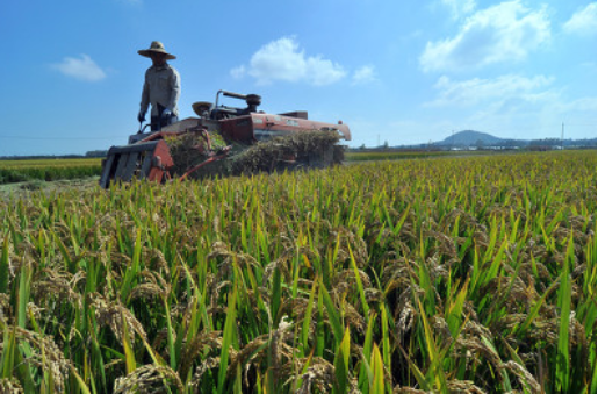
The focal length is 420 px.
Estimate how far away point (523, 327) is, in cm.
123.4
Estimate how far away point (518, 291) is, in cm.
125.8
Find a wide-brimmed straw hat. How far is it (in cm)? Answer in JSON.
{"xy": [156, 50], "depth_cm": 415.5}
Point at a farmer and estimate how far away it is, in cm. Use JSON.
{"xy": [160, 88], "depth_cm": 433.1}
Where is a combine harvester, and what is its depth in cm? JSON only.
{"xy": [225, 144], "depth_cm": 435.5}
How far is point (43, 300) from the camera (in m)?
1.31
